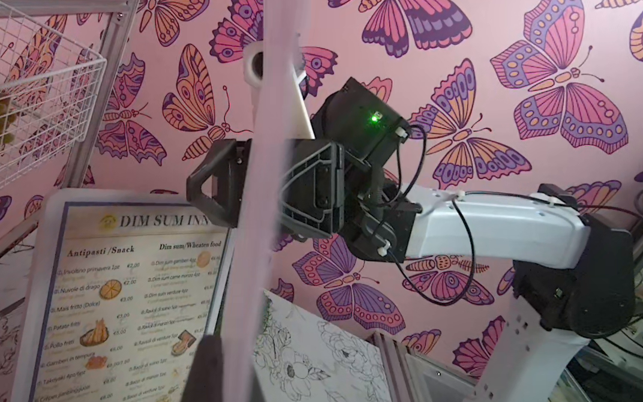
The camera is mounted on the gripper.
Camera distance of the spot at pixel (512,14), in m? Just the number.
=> 0.738
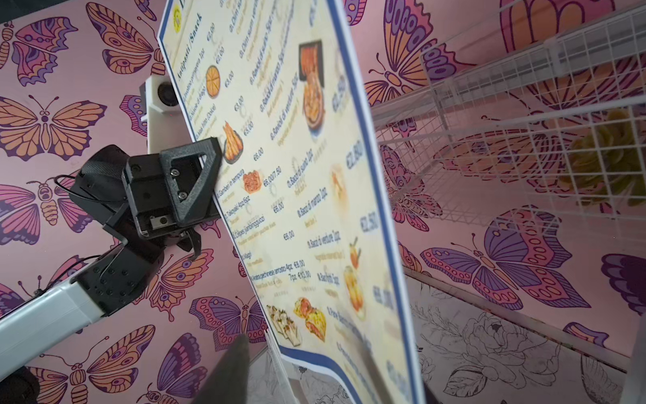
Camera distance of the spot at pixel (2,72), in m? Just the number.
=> 0.546
